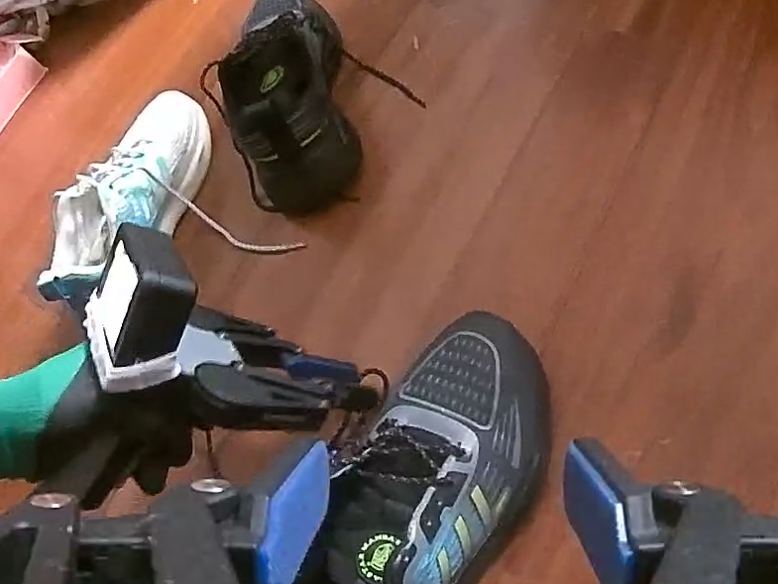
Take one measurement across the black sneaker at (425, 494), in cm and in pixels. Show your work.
True size ≈ 11.3 cm
Edge pixels: (342, 448), (505, 539)
Apparent size = √((505 - 342)² + (539 - 448)²) = 187 px
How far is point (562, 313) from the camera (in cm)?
51.1
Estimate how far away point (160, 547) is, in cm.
8.2
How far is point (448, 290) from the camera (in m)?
0.547
